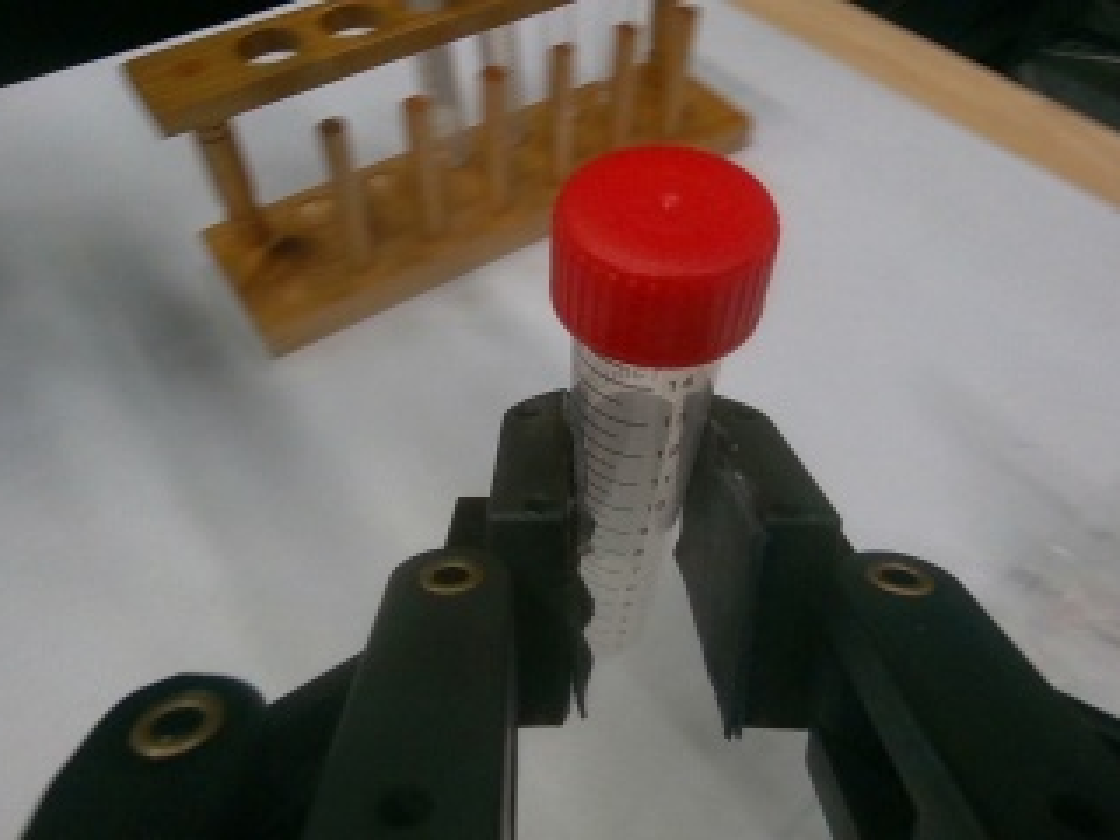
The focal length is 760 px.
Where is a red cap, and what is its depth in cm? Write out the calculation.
Pixel: (666, 215)
Edge pixels: (554, 257), (771, 257)
Apparent size = 771 - 554 = 217 px
Physical size ≈ 1.8 cm
Depth = focal length · physical size / apparent size = 760 · 1.8 / 217 = 6.3 cm
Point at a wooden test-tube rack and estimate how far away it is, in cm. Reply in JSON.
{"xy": [330, 253], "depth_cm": 29.3}
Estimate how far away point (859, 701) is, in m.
0.069
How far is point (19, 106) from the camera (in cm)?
37.7
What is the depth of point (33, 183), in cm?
34.0
